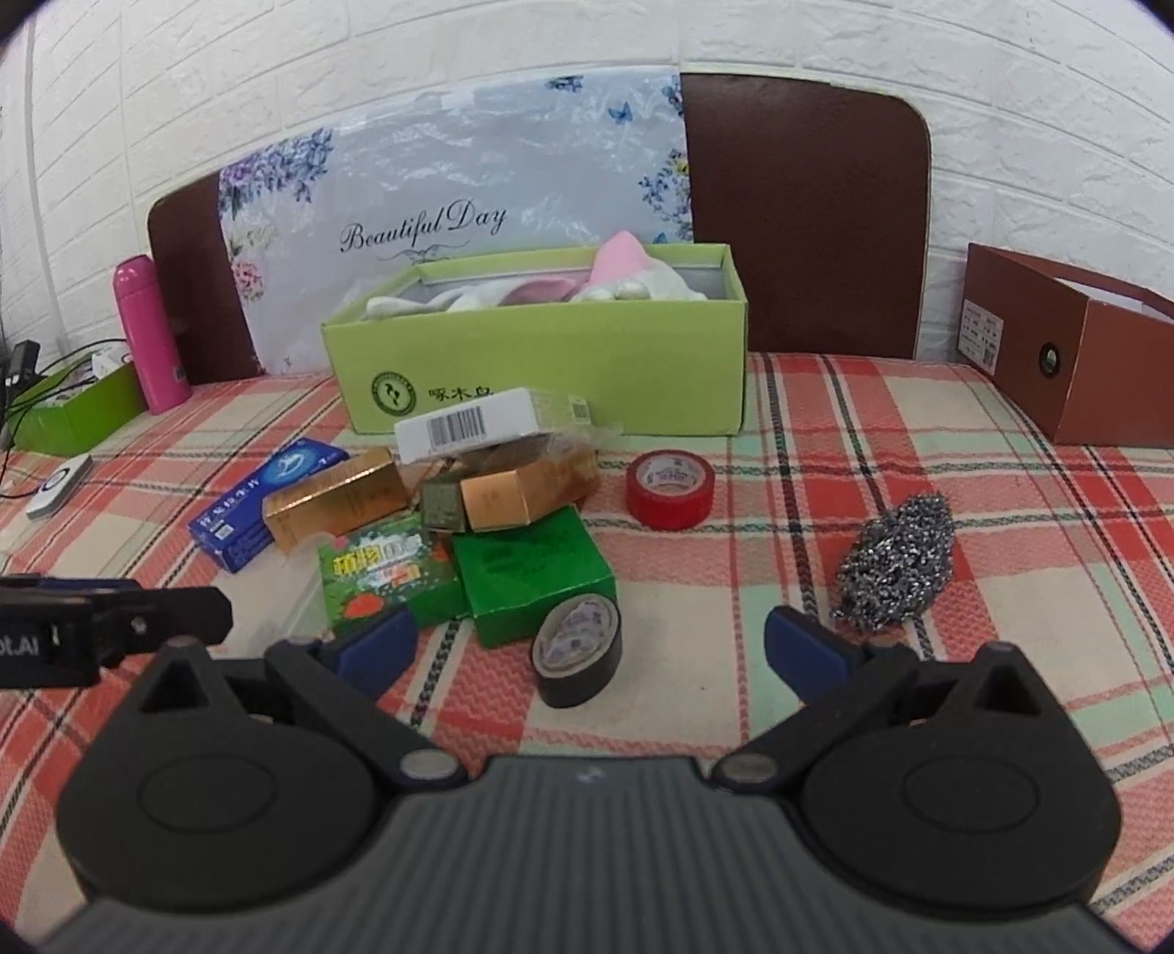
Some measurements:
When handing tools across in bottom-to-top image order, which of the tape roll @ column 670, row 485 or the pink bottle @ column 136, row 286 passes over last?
the pink bottle
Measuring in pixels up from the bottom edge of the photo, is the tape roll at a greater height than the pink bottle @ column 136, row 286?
no
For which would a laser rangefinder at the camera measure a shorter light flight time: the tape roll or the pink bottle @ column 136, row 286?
the tape roll
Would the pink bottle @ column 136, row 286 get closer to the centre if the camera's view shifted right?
no
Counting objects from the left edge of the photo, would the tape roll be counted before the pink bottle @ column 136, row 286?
no
